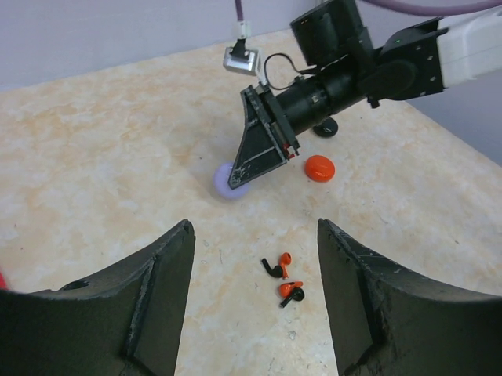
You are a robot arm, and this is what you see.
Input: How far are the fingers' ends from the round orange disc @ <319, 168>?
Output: 35.2 cm
